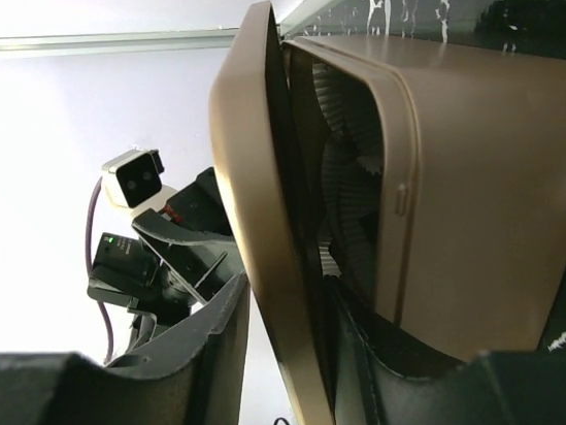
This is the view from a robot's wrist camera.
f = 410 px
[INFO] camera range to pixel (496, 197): 10 centimeters
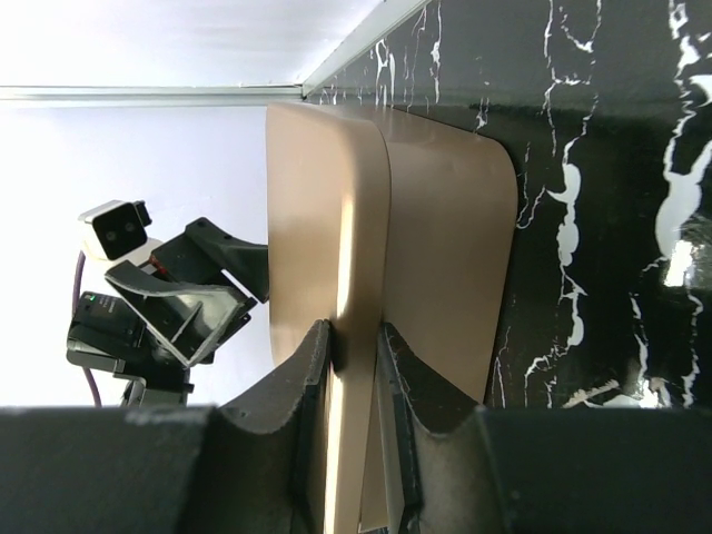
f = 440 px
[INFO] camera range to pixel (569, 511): 3 centimeters
